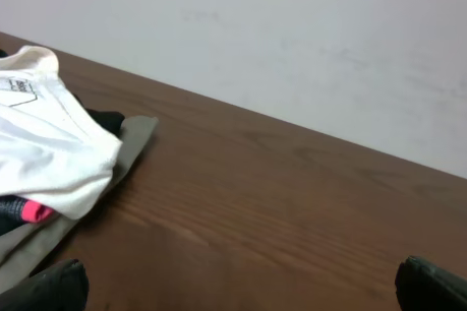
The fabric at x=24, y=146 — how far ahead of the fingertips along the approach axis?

Around 144mm

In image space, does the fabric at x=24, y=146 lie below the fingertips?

No

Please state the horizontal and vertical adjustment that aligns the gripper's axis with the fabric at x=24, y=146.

157mm left / 24mm down

